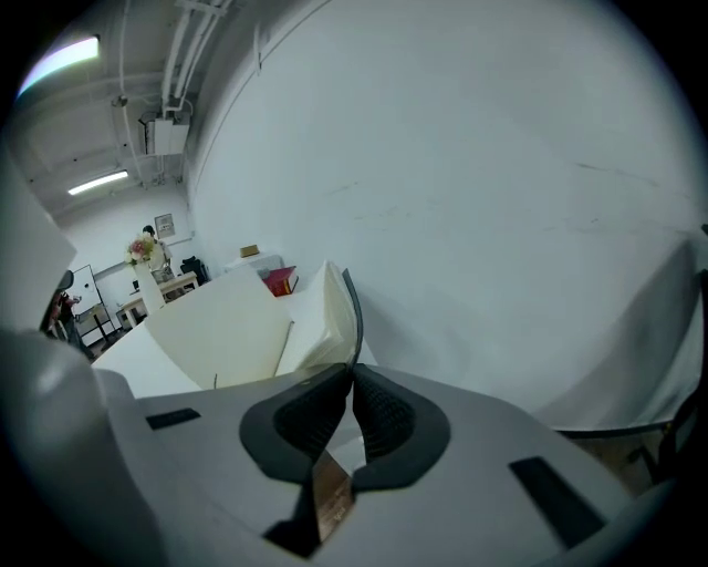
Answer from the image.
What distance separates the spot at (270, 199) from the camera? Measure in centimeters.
84.9

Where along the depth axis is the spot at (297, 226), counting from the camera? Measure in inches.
31.0

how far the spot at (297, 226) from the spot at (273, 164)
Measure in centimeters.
38.2

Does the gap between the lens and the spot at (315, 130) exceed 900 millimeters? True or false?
false

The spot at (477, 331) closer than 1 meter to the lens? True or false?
true

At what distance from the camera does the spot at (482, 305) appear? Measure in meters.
0.416

